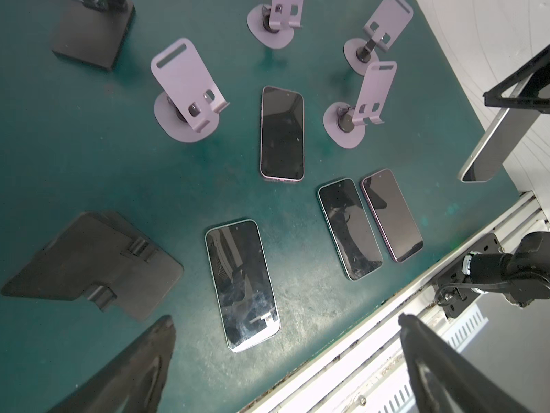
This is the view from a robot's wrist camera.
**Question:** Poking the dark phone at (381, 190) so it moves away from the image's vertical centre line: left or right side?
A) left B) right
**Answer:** A

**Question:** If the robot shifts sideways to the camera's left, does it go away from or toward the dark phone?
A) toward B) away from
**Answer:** B

